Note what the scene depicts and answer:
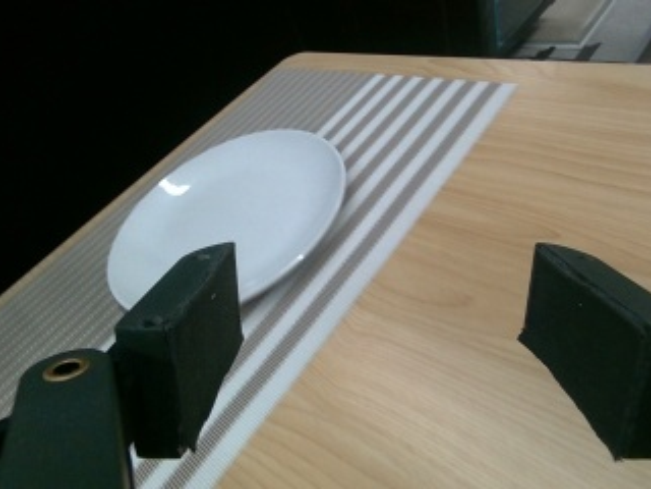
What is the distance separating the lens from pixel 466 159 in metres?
0.321

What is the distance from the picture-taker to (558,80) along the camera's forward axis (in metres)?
0.348

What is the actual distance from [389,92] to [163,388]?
0.400 metres

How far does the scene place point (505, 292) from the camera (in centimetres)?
23.8

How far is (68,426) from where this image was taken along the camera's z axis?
5.5 centimetres

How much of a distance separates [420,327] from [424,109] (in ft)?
0.722

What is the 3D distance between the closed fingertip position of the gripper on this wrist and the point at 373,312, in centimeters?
15.3

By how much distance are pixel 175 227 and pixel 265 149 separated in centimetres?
10.4

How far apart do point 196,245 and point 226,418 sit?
0.159 meters

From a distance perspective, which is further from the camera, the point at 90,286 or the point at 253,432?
the point at 90,286

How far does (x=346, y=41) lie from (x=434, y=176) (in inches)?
30.99

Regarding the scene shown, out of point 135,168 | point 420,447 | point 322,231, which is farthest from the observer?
point 135,168

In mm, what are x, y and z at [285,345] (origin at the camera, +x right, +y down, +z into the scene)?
(-23, 60, 266)

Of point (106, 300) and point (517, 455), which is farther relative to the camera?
point (106, 300)

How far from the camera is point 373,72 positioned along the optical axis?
46.1cm

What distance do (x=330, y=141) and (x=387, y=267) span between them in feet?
0.543

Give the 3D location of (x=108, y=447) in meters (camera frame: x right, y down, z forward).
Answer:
(-0.025, 0.023, 0.051)

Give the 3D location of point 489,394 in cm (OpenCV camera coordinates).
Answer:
(7.8, 7.1, 20.5)

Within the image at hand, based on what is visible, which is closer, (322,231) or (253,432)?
(253,432)

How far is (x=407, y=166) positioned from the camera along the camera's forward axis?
33.9cm

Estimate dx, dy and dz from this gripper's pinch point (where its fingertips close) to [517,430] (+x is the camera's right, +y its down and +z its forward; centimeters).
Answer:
(7.1, 7.6, 7.9)

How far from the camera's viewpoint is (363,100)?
1.406 ft

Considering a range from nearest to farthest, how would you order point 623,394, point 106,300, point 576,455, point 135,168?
1. point 623,394
2. point 576,455
3. point 106,300
4. point 135,168

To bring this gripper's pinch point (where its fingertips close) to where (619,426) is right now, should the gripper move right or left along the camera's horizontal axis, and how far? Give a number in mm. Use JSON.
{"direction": "right", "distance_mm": 33}

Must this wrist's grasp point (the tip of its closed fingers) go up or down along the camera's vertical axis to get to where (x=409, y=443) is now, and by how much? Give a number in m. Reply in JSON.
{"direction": "down", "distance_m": 0.086}

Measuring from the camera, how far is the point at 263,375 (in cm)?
25.7

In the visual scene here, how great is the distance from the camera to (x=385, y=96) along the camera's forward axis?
421 mm
